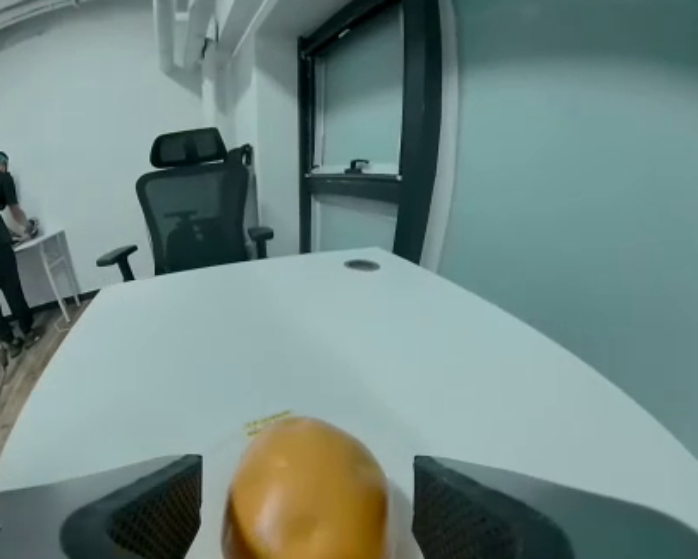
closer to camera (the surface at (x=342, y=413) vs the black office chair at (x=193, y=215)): the surface at (x=342, y=413)
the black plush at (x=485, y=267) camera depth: no black plush in this image
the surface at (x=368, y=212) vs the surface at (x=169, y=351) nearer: the surface at (x=169, y=351)
